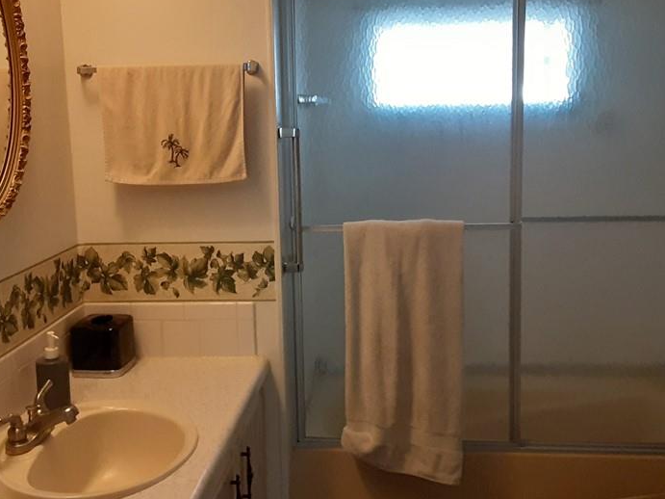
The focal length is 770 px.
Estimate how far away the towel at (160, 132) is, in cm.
206.2
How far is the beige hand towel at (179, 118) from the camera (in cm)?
206.2
